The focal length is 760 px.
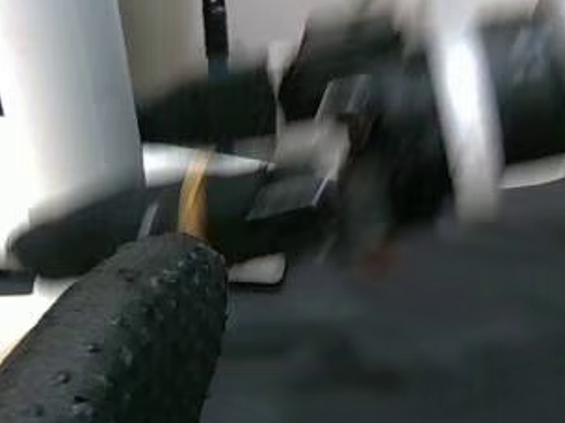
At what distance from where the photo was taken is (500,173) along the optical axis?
0.708 feet

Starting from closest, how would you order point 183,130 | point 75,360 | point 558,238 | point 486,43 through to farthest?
point 75,360 → point 486,43 → point 183,130 → point 558,238

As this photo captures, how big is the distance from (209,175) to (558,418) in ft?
0.61

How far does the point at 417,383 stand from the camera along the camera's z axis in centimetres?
32.5

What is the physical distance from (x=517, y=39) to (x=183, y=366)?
0.16 metres

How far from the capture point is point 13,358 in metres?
0.07

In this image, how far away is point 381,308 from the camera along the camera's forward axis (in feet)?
1.20

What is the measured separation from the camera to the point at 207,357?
0.10 m

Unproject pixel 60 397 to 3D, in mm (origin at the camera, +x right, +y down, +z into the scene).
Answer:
(-19, 16, 69)

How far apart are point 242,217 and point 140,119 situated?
0.283 ft

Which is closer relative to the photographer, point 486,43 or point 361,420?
point 486,43

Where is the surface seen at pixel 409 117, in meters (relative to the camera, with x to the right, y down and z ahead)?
(0.035, -0.026, 0.209)

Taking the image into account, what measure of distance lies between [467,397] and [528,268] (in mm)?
103

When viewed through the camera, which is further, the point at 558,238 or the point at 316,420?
the point at 558,238

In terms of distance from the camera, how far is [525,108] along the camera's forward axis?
0.21m

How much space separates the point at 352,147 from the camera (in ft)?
0.69

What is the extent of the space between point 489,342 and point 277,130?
0.16 meters

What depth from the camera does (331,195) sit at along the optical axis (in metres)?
0.21

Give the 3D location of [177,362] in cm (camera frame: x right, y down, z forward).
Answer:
(-1.1, 1.6, 8.5)

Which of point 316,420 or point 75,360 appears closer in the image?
point 75,360

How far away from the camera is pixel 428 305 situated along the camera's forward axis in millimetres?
367

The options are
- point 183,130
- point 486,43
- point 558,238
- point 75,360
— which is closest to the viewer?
point 75,360
